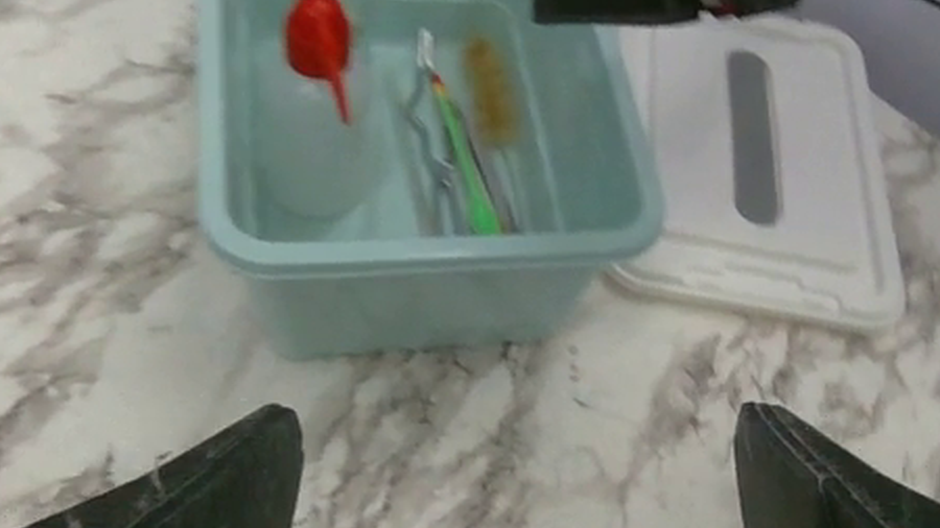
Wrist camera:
What's the spacing between the jaw tips and the red funnel?
14.0 inches
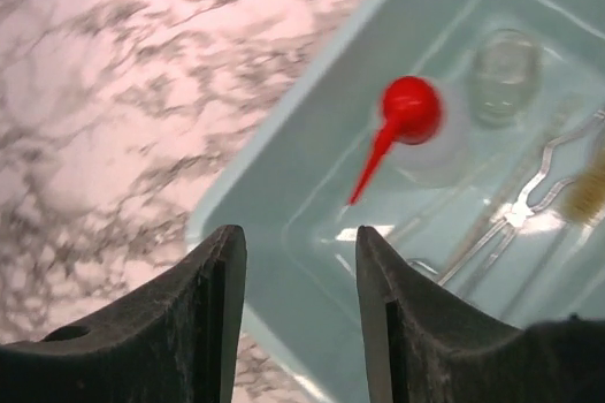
What's the spacing between the jaw tips and the red funnel?
4.9 inches
